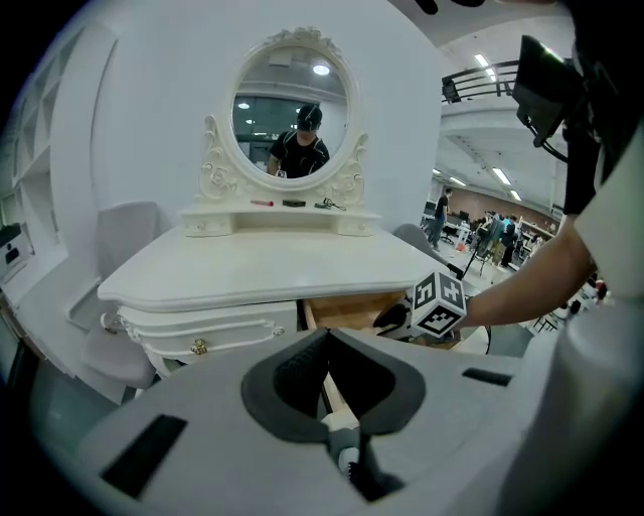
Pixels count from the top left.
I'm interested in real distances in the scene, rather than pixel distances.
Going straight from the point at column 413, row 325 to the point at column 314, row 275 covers 21 centimetres.
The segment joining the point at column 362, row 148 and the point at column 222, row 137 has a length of 54 centimetres.
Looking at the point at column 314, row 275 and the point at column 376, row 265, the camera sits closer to the point at column 314, row 275.
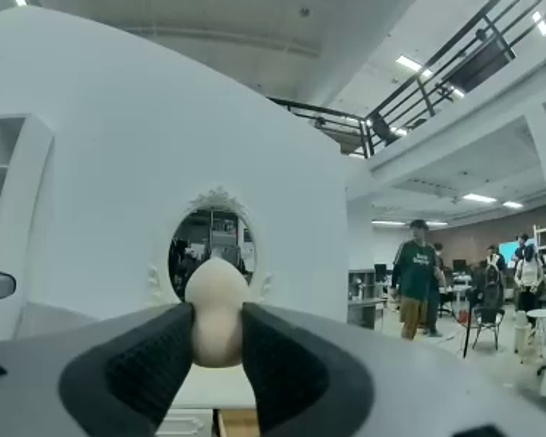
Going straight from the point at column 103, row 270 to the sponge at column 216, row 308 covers 116 centimetres.
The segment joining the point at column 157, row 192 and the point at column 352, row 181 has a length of 337 centimetres.
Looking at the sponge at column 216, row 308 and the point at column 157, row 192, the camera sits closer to the sponge at column 216, row 308.
